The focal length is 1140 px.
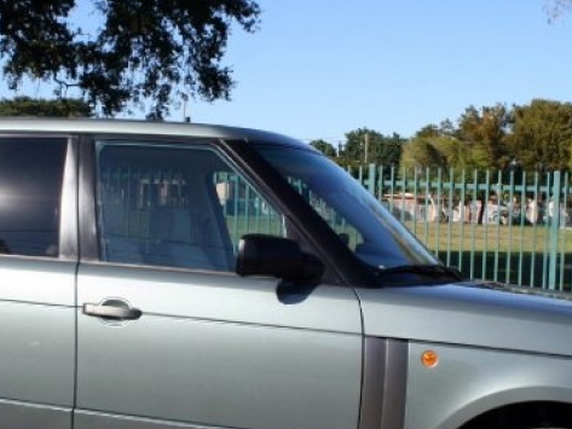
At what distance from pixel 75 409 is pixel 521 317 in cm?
189

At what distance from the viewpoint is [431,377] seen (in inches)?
174

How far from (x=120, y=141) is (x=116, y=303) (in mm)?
785

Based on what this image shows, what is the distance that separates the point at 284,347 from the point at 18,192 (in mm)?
1505

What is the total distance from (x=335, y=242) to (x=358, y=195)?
793mm

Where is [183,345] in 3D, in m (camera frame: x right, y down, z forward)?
(-0.42, 0.53, 4.62)

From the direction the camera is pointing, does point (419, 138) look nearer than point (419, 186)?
No

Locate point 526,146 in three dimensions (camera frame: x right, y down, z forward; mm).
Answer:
(15477, -4317, 74392)

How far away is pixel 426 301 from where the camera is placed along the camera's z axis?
179 inches

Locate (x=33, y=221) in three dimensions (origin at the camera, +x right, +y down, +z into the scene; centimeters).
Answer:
(-113, 3, 507)

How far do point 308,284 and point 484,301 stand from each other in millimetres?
710

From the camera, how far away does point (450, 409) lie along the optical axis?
173 inches

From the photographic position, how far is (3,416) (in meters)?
4.91

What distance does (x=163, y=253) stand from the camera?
4.89 meters

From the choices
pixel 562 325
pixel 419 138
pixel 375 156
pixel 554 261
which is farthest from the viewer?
pixel 419 138

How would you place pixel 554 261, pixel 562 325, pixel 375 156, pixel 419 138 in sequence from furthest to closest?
1. pixel 419 138
2. pixel 375 156
3. pixel 554 261
4. pixel 562 325

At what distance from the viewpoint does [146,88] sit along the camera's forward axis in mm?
19537

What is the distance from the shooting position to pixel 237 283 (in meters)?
4.65

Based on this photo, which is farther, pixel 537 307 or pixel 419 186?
pixel 419 186

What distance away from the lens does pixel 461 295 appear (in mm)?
4670

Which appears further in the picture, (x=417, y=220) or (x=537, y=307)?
(x=417, y=220)

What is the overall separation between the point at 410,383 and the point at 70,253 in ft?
5.24

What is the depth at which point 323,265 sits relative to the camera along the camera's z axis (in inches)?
183
